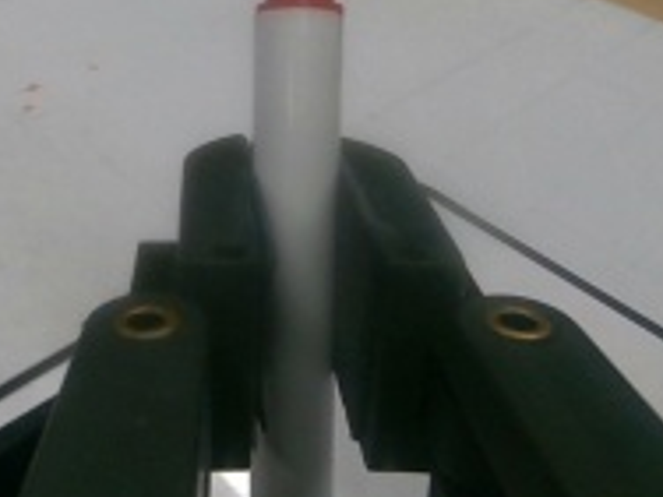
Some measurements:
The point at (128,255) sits 7.6 in from the camera.
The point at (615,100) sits 11.0 in from the camera.
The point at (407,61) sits 11.2 in from the camera.
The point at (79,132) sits 8.9 in from the camera.
